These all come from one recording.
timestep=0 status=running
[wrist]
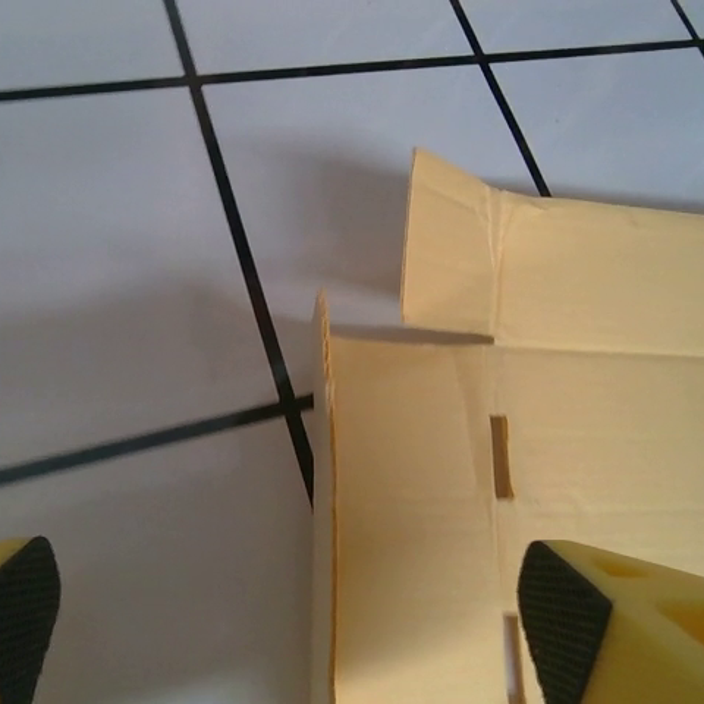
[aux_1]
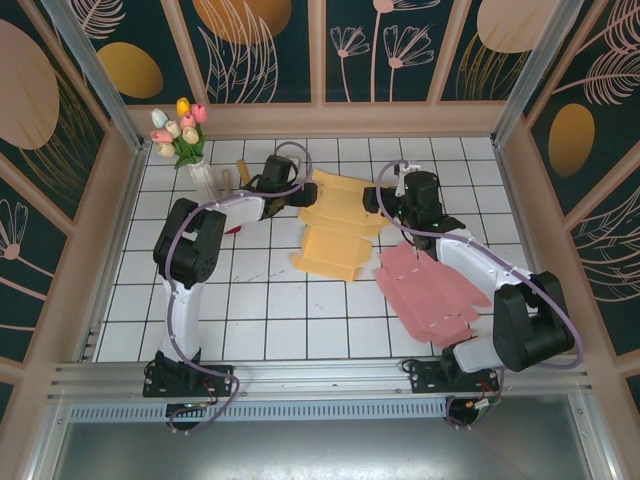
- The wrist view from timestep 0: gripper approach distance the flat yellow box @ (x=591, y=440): 6.1 cm.
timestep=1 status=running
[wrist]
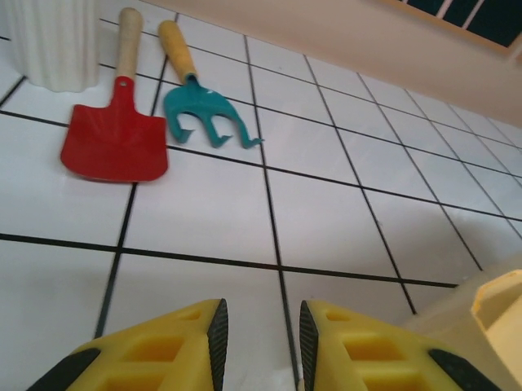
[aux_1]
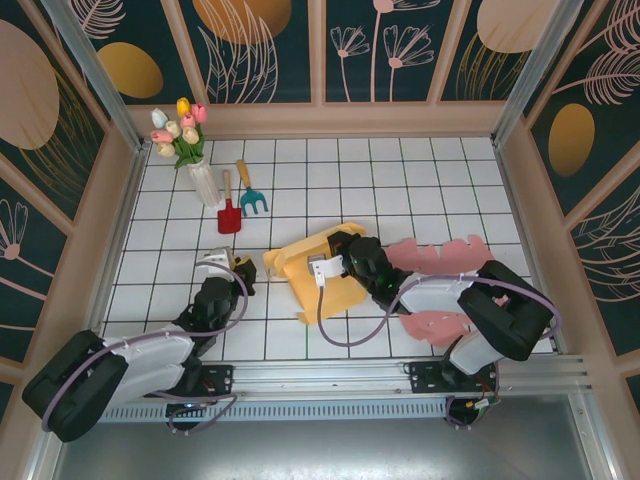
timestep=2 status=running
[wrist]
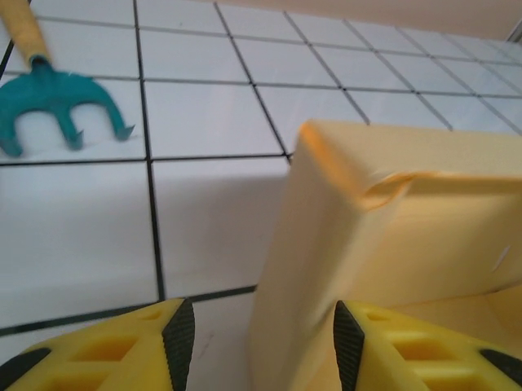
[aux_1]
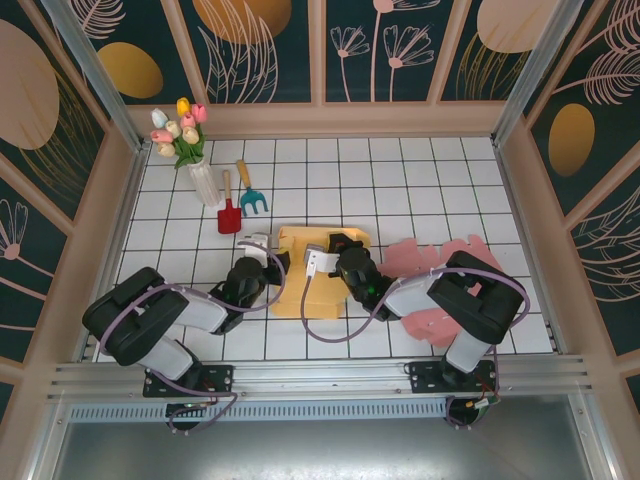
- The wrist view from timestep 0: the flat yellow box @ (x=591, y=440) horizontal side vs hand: Right.
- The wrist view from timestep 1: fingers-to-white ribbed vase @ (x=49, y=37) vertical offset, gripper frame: Up by 7.4 cm.
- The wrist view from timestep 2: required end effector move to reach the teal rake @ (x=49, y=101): Left by 14.7 cm / up by 3.4 cm / forward by 15.7 cm.
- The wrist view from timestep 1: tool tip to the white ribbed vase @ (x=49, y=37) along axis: 18.2 cm.
